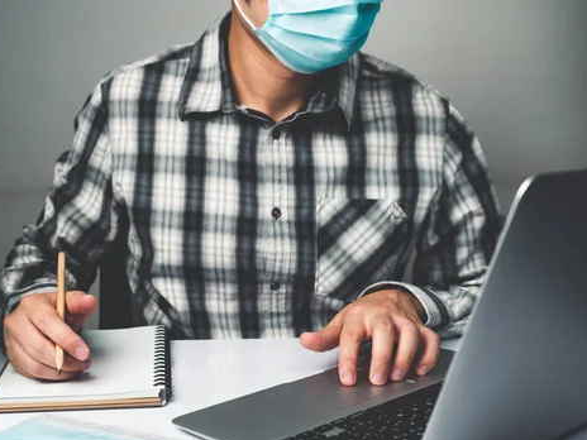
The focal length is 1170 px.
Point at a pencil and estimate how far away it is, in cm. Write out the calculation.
Location: (60, 306)
Endpoints: (60, 374), (61, 252)
Size in the image = √((61 − 60)² + (374 − 252)²) = 122 px
Physical size ≈ 9.5 cm
Depth = focal length × physical size ÷ size in the image = 1170 × 9.5 ÷ 122 = 91.1 cm
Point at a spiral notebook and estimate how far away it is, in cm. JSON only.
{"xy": [100, 385], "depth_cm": 91.7}
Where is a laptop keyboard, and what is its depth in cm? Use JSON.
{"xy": [372, 436], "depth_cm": 78.0}
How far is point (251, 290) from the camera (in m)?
1.275
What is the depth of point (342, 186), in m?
1.270
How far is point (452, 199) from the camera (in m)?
1.290
